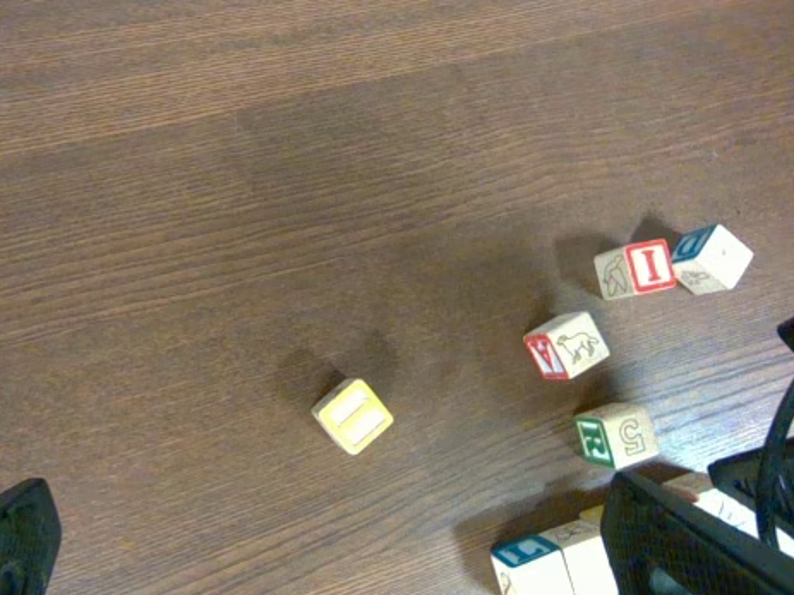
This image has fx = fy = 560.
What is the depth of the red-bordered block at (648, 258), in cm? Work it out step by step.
Real span ≈ 3.0 cm
Edge pixels: (645, 241), (655, 290)
Span in pixels = √((655 − 645)² + (290 − 241)²) = 50 px
Depth = focal length × real span ÷ span in pixels = 560 × 3.0 ÷ 50 = 33.6 cm
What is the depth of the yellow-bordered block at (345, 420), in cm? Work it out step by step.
Real span ≈ 3.2 cm
Edge pixels: (329, 435), (377, 395)
Span in pixels = √((377 − 329)² + (435 − 395)²) = 62 px
Depth = focal length × real span ÷ span in pixels = 560 × 3.2 ÷ 62 = 28.9 cm
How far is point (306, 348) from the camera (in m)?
0.323
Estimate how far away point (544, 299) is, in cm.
35.3
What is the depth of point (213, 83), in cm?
33.4
